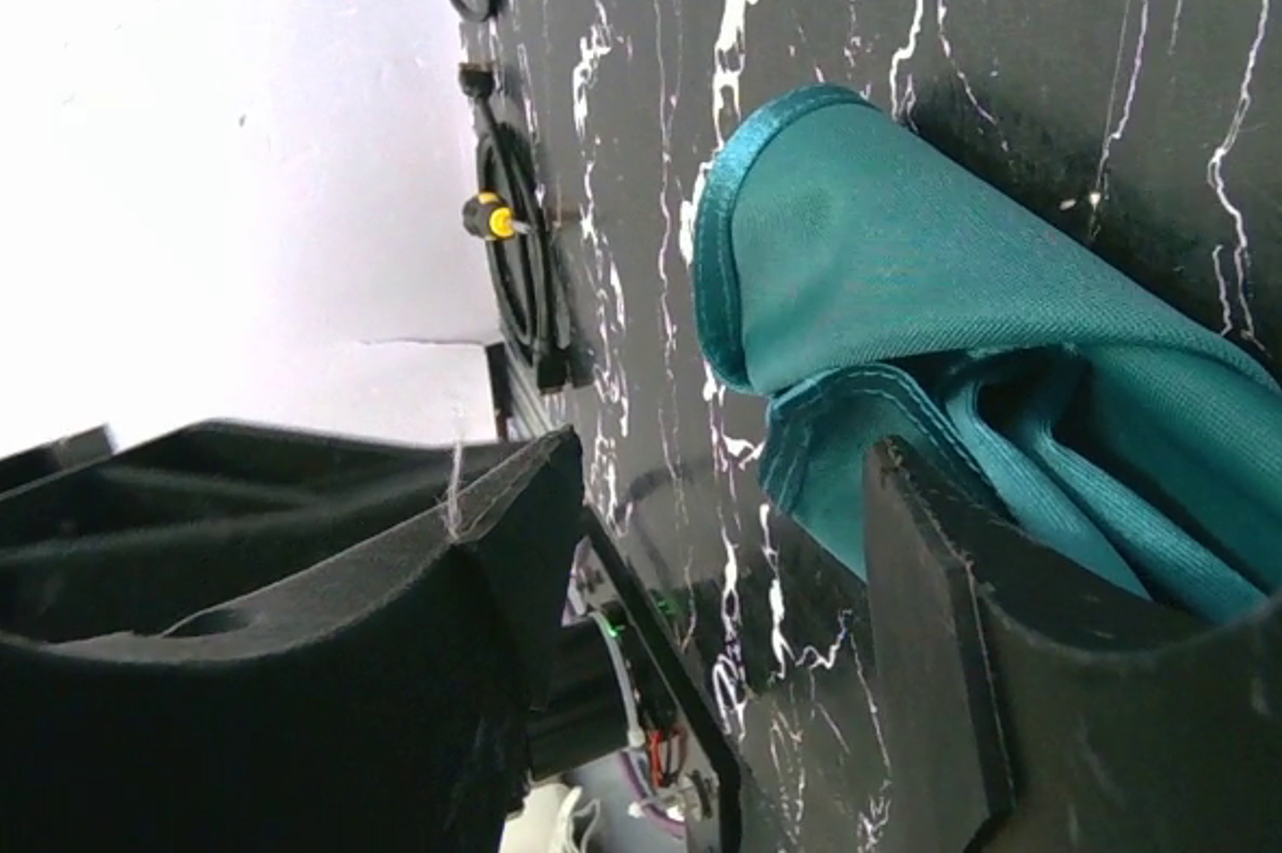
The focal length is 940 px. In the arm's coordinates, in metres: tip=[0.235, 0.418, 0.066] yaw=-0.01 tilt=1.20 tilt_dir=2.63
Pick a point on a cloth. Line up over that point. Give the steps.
Cloth: at (919, 321)
Going straight down, the gripper lands at: (822, 429)
Error right in the image ≈ 0.019 m
Error up in the image ≈ 0.025 m
Image right, in the arm's axes = (cos(yaw), sin(yaw)) = (cos(-0.01), sin(-0.01)) = (1.000, -0.010)
Image up, in the arm's axes = (-sin(yaw), cos(yaw)) = (0.010, 1.000)
Move = error right × image right + error up × image up = 0.019 × (1.000, -0.010) + 0.025 × (0.010, 1.000) = (0.019, 0.025) m
Target = tip + move = (0.235, 0.418) + (0.019, 0.025) = (0.254, 0.443) m
Length of the move = √(0.019² + 0.025²) = 0.031 m
Already lined up (within 0.02 m)? 0.031 ≥ 0.02, so no
